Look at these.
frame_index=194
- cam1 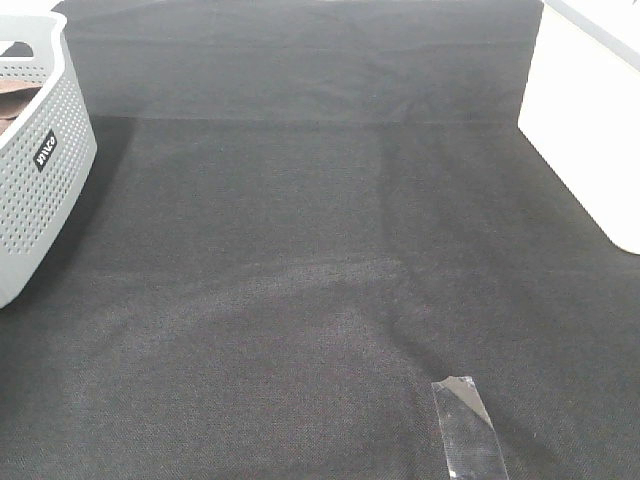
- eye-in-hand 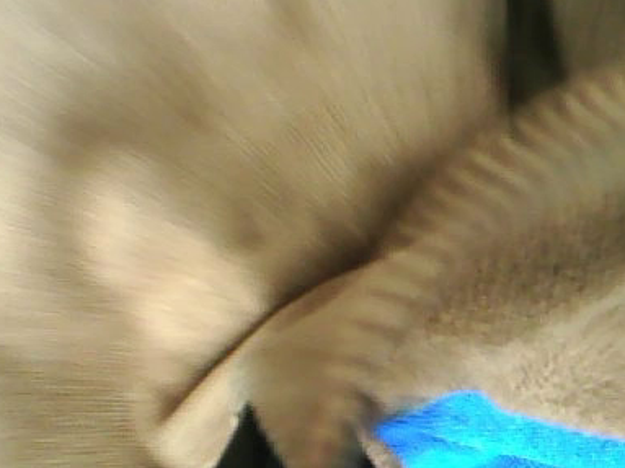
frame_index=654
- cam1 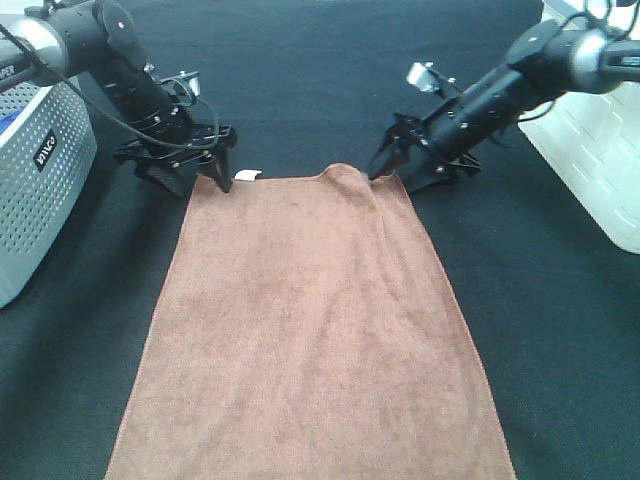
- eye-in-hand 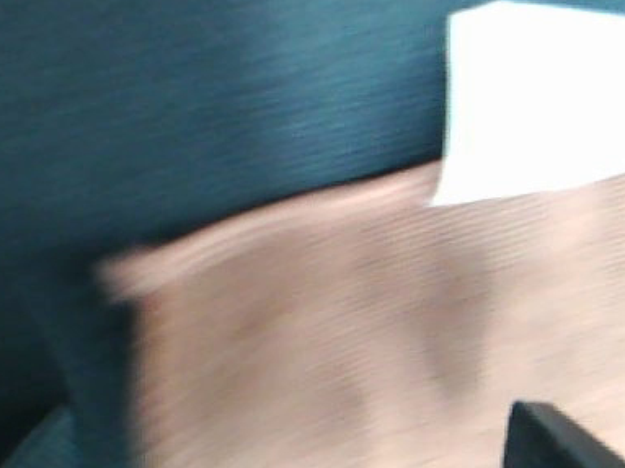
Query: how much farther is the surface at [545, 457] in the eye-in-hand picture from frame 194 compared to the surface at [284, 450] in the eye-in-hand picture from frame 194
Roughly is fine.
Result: By about 90 millimeters.
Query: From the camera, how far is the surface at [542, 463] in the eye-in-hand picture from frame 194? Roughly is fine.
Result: 192 millimeters, roughly.
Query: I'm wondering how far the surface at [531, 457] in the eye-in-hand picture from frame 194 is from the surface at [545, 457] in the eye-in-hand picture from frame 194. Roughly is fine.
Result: About 3 millimeters apart.
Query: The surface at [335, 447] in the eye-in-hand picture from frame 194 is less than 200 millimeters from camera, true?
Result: yes
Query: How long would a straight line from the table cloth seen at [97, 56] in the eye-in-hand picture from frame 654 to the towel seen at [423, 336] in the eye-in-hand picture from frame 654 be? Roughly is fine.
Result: Estimated: 68 millimeters.
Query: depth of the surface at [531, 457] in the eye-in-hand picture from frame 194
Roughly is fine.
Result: It's roughly 190 millimeters from the lens.
